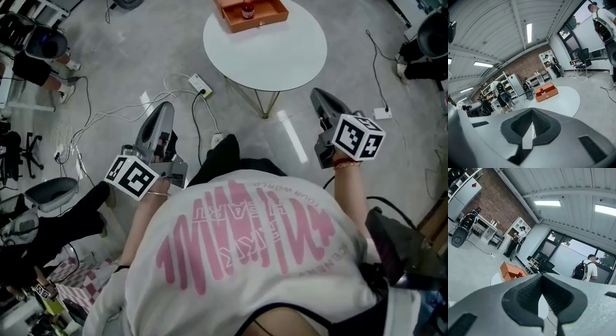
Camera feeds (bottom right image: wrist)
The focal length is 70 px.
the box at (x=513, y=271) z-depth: 60.2cm
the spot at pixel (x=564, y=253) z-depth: 304.5cm
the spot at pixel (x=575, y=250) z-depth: 283.3cm
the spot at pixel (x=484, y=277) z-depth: 126.7cm
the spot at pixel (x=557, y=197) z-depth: 187.1cm
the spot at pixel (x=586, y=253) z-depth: 253.6cm
